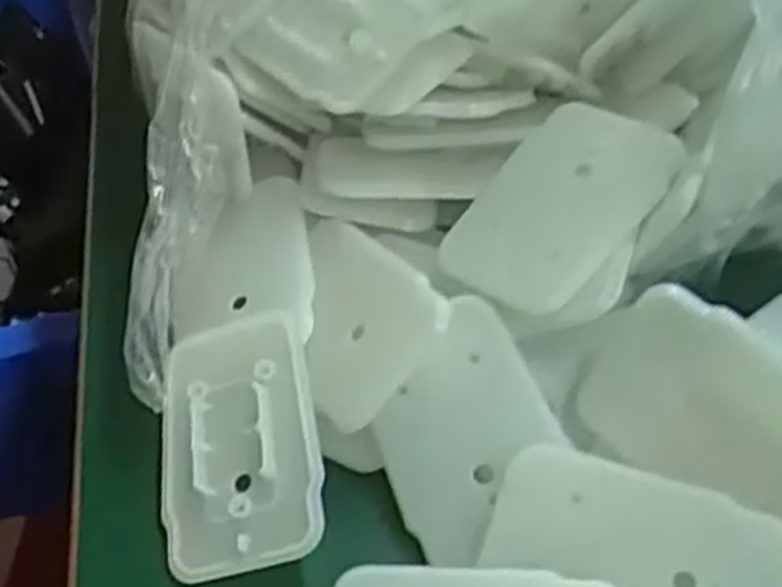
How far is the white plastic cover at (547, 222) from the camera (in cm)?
27.5
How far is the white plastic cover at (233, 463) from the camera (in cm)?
26.7
